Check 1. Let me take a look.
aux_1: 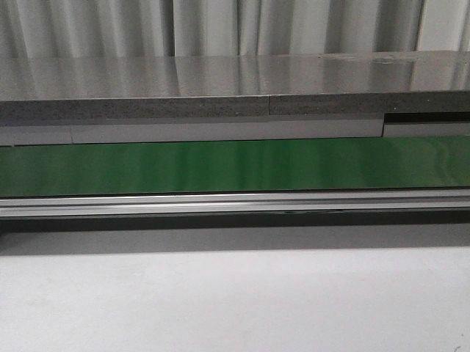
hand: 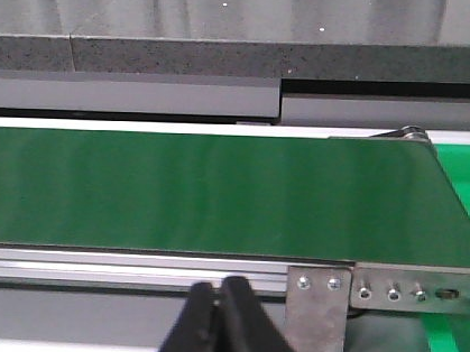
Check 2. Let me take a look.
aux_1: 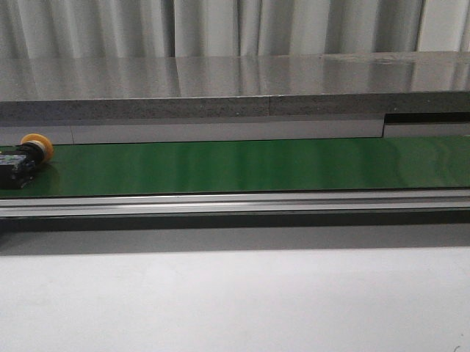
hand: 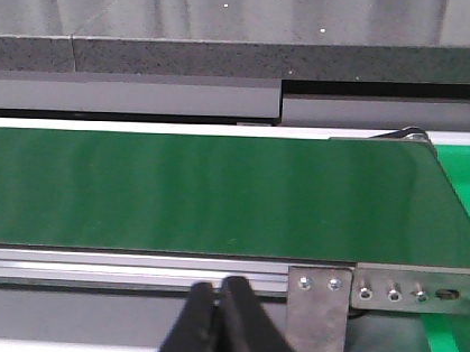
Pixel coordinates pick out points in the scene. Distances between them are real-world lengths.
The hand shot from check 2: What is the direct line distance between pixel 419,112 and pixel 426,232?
300 mm
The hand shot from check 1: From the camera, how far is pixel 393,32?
574 mm
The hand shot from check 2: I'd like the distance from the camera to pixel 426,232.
311 mm
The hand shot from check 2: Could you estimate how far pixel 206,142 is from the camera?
407 mm
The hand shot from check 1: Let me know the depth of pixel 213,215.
326 mm
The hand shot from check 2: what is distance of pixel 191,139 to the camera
412 mm
